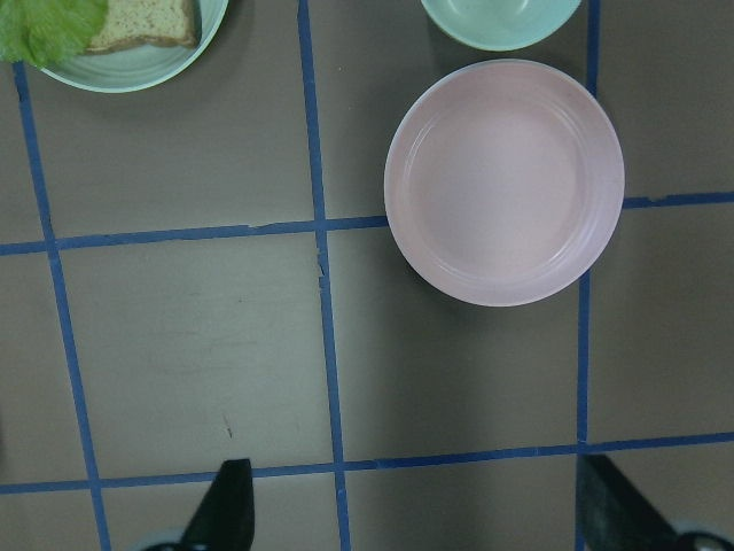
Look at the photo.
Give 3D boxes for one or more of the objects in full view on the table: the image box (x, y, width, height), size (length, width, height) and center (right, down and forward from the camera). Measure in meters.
pink plate: [384, 60, 240, 246], [0.199, 0.196, 0.027], [0.116, -0.076, 0.461] m

